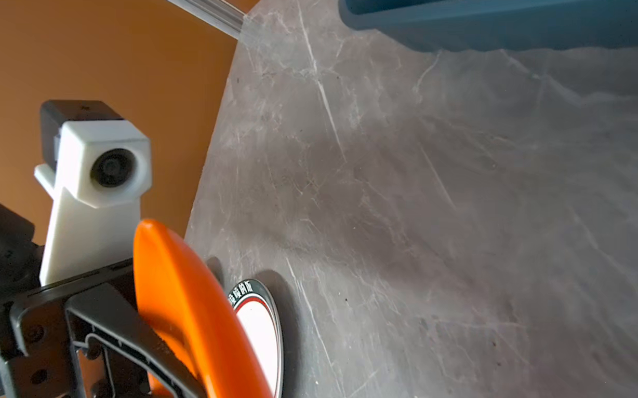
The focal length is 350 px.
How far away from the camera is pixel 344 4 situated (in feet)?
0.832

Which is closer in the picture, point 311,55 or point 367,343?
point 367,343

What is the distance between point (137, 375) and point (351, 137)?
0.249 metres

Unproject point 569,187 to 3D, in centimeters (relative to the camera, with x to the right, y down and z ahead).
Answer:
(11.9, -0.4, 18.1)

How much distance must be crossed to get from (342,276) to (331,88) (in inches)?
7.74

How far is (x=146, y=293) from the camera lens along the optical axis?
14.4 cm

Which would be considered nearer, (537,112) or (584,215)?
(584,215)

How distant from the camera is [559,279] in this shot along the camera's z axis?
0.565ft

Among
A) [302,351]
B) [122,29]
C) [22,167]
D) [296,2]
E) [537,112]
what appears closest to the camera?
[537,112]

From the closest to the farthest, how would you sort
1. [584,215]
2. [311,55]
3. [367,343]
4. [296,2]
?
[584,215] → [367,343] → [311,55] → [296,2]

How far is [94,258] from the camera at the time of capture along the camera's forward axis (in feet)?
0.572

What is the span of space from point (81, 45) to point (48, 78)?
86 millimetres

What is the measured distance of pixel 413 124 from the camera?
0.275 meters

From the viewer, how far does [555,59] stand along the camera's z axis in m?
0.205

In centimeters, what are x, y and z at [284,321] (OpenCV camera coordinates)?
(-3.5, 11.5, 34.0)

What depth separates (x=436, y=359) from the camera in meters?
0.207

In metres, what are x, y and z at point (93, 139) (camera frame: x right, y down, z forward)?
(-0.096, -0.023, 0.141)

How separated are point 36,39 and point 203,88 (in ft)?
1.030

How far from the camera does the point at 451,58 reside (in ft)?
0.865

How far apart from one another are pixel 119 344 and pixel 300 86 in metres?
0.370

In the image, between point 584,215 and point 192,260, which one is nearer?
point 192,260

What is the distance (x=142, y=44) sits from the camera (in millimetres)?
715

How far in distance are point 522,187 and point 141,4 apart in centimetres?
79.0
